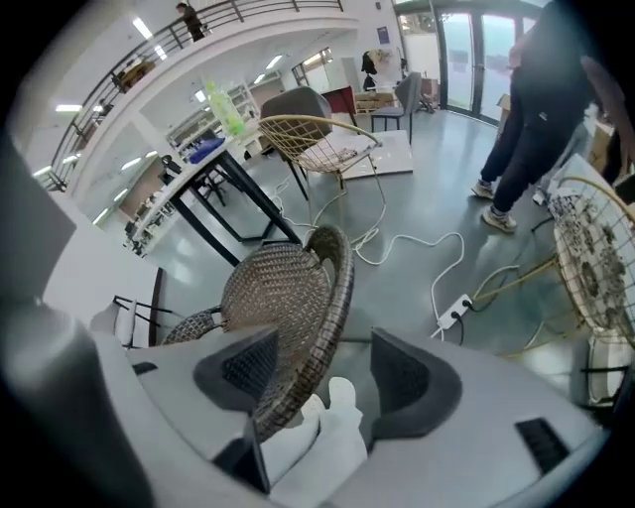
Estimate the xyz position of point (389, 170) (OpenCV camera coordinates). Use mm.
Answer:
(612, -758, 1161)

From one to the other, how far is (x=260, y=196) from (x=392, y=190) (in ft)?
3.191

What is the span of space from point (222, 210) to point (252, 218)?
0.813 m

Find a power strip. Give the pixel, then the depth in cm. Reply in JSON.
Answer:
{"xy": [456, 308], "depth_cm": 55.8}

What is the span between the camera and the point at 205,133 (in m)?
0.659

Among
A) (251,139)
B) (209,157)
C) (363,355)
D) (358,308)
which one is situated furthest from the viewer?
(251,139)

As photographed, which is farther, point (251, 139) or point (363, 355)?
point (251, 139)

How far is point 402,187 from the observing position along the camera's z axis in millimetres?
1057

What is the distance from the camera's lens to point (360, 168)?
4.099 feet

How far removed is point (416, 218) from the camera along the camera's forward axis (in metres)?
0.881

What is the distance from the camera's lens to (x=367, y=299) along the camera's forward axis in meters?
0.739

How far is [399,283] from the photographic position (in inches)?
28.59

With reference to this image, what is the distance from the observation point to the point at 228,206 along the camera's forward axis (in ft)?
6.058

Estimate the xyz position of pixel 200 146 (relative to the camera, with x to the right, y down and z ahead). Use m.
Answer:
(-0.482, -0.439, 0.427)

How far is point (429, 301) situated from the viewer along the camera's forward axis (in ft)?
2.074

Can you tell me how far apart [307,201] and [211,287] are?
3.789ft

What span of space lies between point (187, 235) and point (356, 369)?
2819 millimetres

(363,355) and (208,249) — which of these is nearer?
(363,355)
